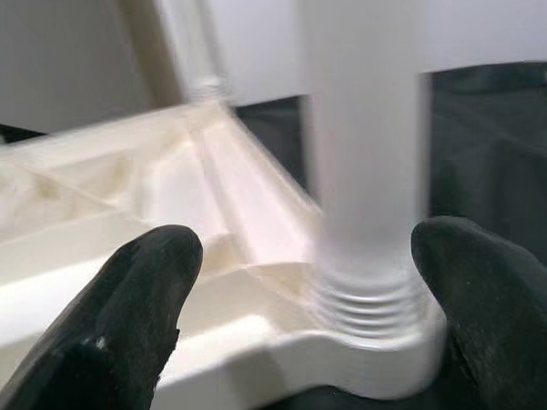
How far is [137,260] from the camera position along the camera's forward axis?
0.075m

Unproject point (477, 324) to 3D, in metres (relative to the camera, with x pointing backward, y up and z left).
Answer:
(-0.072, -0.023, -0.040)

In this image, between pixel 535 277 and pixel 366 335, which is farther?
pixel 366 335

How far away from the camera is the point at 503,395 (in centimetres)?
6.6

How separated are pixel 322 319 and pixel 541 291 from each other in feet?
0.301

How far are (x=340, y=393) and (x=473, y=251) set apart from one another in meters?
0.088

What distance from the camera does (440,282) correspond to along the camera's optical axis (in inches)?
3.46

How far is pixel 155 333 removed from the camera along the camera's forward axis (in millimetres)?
73

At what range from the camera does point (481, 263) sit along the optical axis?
7.3cm

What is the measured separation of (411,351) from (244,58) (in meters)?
0.466

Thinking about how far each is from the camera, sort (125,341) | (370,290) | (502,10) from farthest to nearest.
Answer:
1. (502,10)
2. (370,290)
3. (125,341)

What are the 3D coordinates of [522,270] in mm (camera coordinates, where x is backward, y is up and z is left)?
(-67, -12, -45)

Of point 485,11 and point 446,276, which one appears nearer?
point 446,276

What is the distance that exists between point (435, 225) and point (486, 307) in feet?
0.086

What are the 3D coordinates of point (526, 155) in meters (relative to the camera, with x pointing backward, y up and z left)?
(-0.267, 0.036, -0.185)

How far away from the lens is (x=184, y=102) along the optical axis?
0.549 m

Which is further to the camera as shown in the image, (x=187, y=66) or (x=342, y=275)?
(x=187, y=66)

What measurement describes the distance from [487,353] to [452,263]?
0.065 ft

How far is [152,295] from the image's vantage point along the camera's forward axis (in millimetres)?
73

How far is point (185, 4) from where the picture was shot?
1.615 feet

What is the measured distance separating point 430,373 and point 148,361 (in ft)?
0.345

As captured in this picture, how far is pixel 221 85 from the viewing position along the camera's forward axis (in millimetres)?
530

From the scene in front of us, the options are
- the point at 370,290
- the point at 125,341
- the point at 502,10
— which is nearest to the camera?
the point at 125,341
